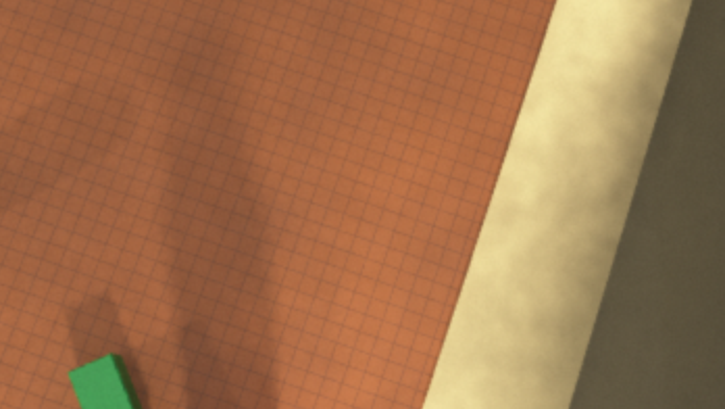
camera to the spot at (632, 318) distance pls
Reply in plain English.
101.3 cm or so.
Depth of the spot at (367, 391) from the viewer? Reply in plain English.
I'd say 49.7 cm.
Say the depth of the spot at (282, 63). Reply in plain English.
Somewhere near 53.6 cm.
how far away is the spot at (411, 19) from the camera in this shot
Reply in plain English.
Approximately 54.3 cm.
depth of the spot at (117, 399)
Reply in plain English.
About 47.3 cm.
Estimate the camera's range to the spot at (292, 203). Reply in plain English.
About 51.9 cm.
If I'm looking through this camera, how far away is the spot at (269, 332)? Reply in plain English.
Close to 50.3 cm.
